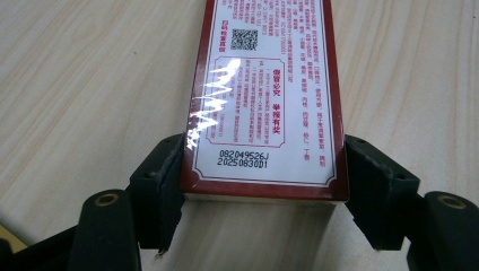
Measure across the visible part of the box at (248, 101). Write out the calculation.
Real span ≈ 5.6 cm
Endpoints: (191, 101), (339, 101)
Apparent span = 339 - 191 = 148 px
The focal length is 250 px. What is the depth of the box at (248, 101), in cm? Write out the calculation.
Depth = focal length * real span / apparent span = 250 * 5.6 / 148 = 9.5 cm
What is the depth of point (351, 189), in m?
0.079
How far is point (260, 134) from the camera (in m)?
0.091
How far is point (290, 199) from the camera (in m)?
0.080
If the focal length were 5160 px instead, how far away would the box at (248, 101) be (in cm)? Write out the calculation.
Depth = focal length * real span / apparent span = 5160 * 5.6 / 148 = 195.2 cm
